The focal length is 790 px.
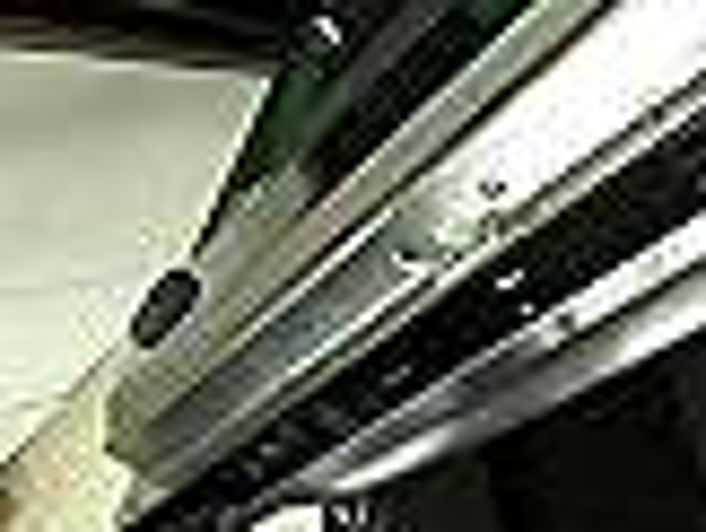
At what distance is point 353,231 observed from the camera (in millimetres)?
309

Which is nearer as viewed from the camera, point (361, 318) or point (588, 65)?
point (588, 65)

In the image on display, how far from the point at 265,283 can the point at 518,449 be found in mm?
467

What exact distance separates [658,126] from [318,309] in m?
0.16

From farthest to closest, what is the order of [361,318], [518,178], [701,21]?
[361,318], [518,178], [701,21]

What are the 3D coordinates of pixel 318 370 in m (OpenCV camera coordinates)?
(-0.015, 0.047, 0.360)

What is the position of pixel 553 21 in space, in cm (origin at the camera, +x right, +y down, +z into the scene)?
(6.3, -7.7, 24.0)

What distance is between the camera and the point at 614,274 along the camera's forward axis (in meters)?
0.27

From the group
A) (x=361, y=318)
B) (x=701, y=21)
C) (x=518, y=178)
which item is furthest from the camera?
(x=361, y=318)

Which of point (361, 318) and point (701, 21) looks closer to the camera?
point (701, 21)

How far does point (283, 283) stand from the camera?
347 mm

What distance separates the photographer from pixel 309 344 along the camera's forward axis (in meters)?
0.36

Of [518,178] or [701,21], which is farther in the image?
[518,178]

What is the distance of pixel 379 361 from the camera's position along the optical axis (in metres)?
0.33

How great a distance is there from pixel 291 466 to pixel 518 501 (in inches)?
15.96

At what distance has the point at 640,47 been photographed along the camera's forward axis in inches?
8.79

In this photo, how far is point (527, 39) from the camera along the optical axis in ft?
0.82

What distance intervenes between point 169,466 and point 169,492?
15mm

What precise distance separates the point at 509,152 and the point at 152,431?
27.2 cm

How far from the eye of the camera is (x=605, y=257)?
0.27 m

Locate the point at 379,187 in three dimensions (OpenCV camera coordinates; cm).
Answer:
(1.0, -3.0, 30.2)

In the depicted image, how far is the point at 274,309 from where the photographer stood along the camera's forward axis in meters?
0.35

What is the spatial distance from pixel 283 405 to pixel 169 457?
115 millimetres
